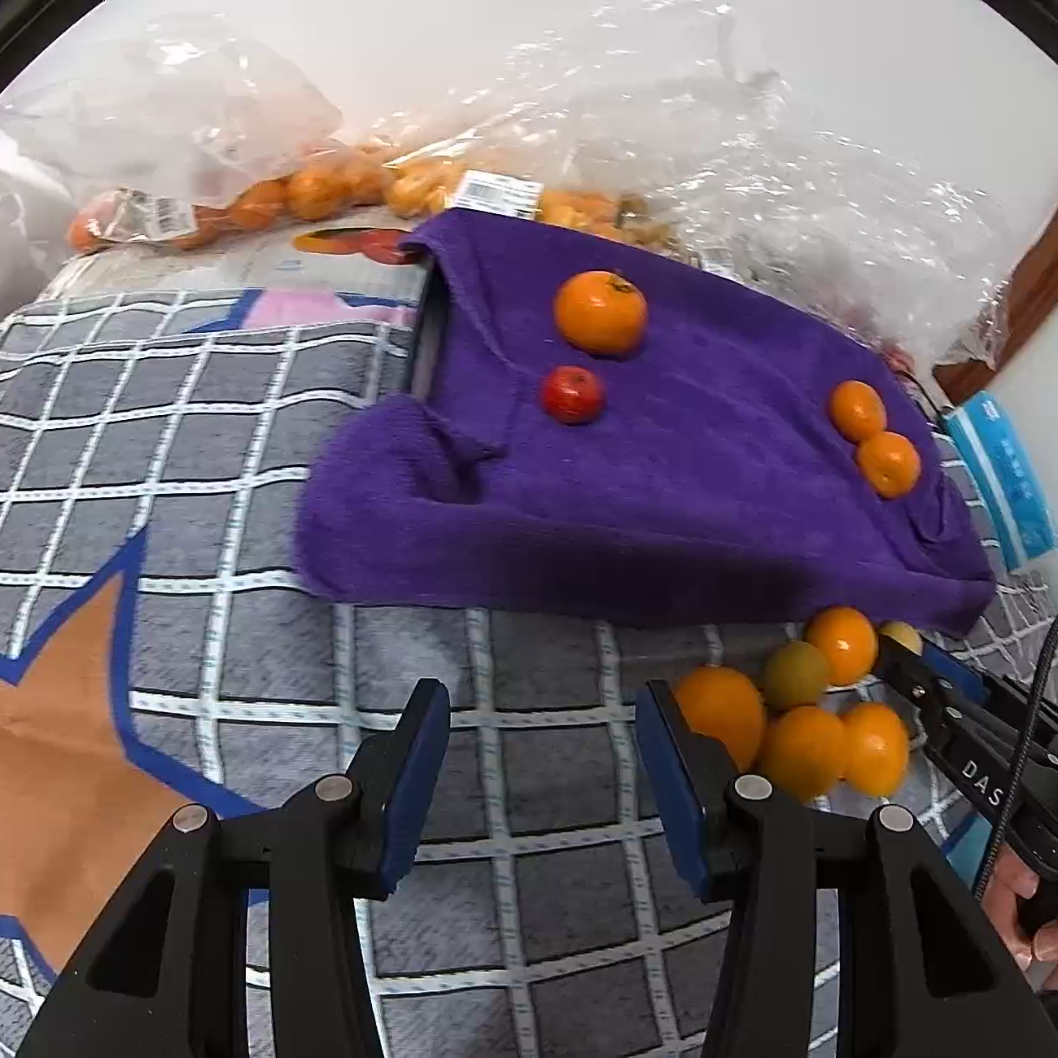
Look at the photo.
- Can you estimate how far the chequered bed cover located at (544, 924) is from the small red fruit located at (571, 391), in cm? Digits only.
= 18.4
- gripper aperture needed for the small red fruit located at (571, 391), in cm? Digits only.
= 2.5
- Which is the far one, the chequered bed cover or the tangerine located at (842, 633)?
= tangerine
